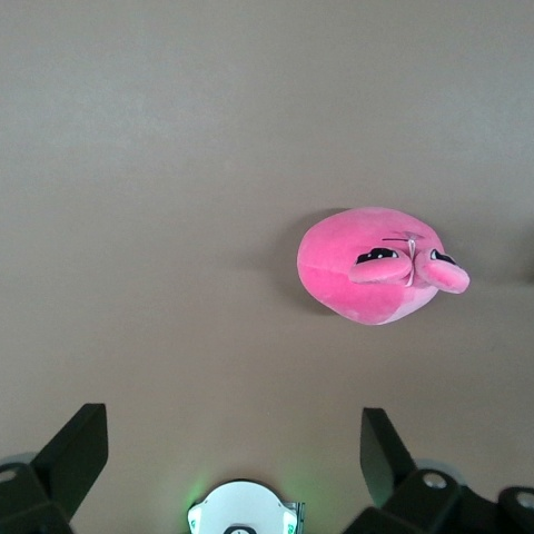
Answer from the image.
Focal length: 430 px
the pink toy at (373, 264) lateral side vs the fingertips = right
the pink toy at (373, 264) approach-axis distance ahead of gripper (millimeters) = 280
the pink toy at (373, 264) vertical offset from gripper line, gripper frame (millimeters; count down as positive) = -46
